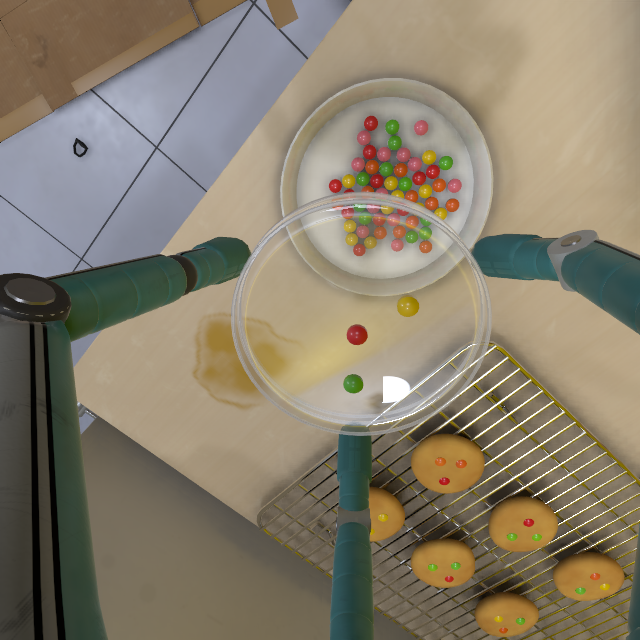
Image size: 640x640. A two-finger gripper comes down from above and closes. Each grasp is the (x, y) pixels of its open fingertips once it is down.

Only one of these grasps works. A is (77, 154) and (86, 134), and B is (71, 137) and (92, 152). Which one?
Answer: B

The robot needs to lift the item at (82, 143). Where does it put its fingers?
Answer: [[69, 139], [91, 155]]

